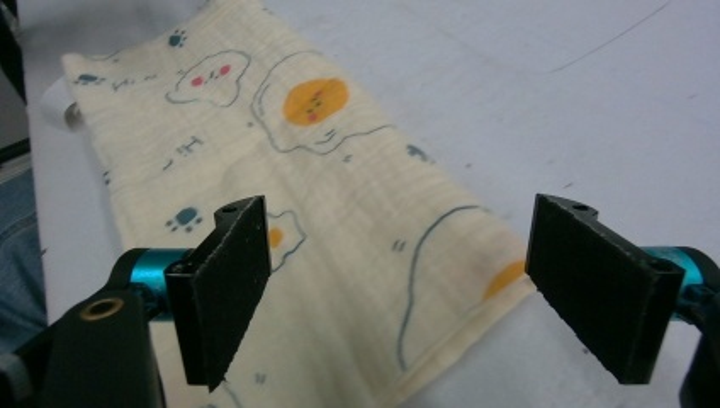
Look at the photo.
Operator: Distance of point (535,327) relative to the cloth at (323,170) in centimetres?
Robot: 11
Operator: What distance separates point (80,164) from point (262,330) in centimetres?
Robot: 17
Operator: How far is point (84,206) to point (428,45) in centimetres?
Robot: 22
Operator: Which is the more faraway one, the cloth at (323,170) or point (262,330)?
Robot: cloth at (323,170)
Operator: Say whether point (535,327) is located less than 5 centimetres from the camera that shot this.
Robot: No.
Operator: Looking at this photo, what's the depth of point (84,206) in centimetres?
Robot: 20
Operator: Based on this photo, what's the distance between point (386,335) and point (53,104) in centimetres?
Robot: 27
